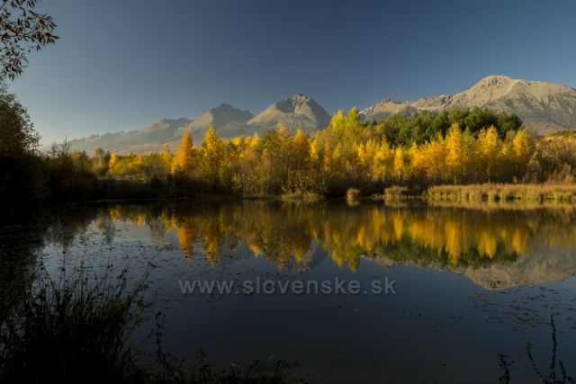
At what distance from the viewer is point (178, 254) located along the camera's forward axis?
1558cm

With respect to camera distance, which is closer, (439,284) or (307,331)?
(307,331)

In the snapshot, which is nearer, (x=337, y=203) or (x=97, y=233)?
(x=97, y=233)

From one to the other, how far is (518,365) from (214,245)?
13760 millimetres

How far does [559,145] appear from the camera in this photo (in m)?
78.9

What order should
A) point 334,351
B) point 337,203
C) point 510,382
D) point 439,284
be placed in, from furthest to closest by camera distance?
point 337,203, point 439,284, point 334,351, point 510,382

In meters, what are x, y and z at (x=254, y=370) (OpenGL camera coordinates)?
(-0.57, -3.04, -6.14)

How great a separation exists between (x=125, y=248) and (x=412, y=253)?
13.2 m

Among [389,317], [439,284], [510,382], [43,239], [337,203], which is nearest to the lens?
[510,382]

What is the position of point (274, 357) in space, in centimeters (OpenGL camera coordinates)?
(-26, -310, -677)

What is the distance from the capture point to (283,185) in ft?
188

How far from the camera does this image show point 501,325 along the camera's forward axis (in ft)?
27.3

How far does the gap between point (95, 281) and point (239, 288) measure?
4373 mm

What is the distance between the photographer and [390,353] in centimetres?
694

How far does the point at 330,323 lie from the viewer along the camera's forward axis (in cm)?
845

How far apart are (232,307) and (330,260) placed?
6.43 meters

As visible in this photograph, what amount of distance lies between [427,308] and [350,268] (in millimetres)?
4491

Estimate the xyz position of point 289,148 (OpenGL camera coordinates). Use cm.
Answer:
(22, 697, -5838)

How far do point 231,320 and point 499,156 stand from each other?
7058cm

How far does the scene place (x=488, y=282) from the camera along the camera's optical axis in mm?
11750

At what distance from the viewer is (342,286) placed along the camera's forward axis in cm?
1162

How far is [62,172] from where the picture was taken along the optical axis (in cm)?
4316

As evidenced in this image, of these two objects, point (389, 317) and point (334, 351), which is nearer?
point (334, 351)
